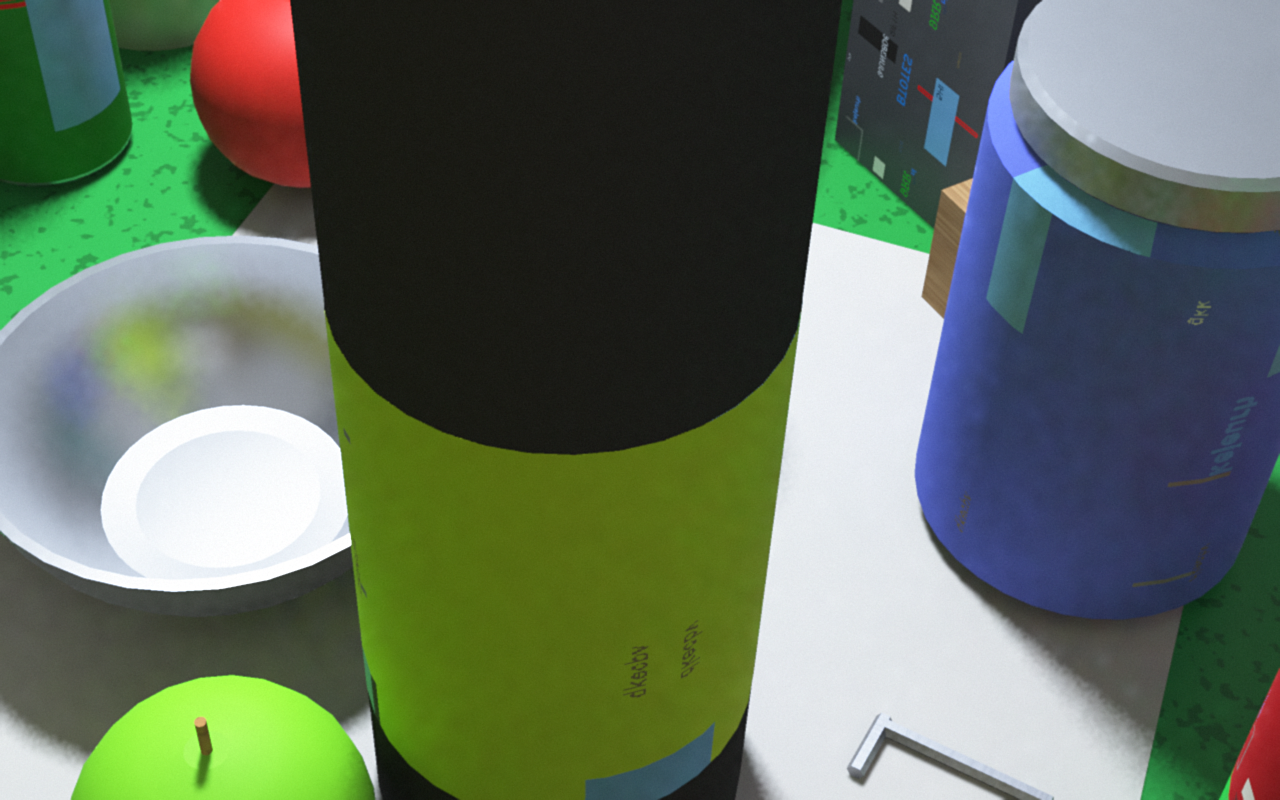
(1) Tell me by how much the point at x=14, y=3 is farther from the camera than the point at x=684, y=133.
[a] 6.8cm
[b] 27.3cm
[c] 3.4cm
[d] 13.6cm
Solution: b
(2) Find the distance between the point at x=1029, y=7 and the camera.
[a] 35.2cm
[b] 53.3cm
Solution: b
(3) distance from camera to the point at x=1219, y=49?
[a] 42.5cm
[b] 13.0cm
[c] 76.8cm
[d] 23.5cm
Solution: a
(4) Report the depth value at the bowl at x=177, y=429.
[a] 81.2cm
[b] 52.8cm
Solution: b
